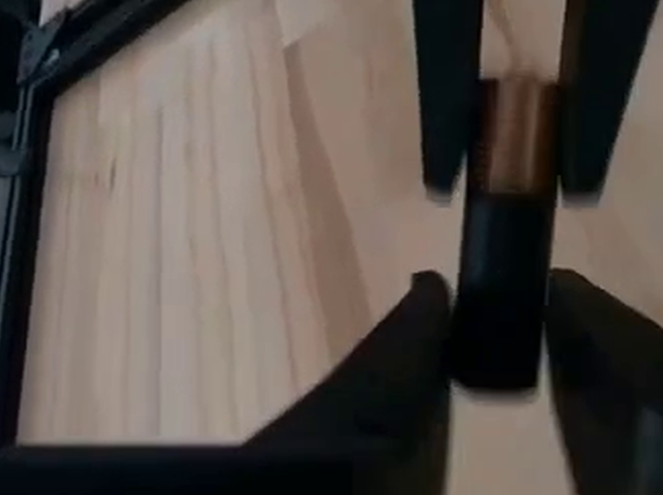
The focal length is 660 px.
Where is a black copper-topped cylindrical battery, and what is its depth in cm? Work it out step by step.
Position in the image: (506, 243)
Edges: (491, 389), (522, 77)
Apparent span = √((522 − 491)² + (389 − 77)²) = 314 px
True span ≈ 4.6 cm
Depth = focal length × true span / apparent span = 660 × 4.6 / 314 = 9.7 cm
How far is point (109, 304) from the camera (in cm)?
42.8
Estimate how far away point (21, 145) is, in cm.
54.2
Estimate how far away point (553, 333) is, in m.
0.090
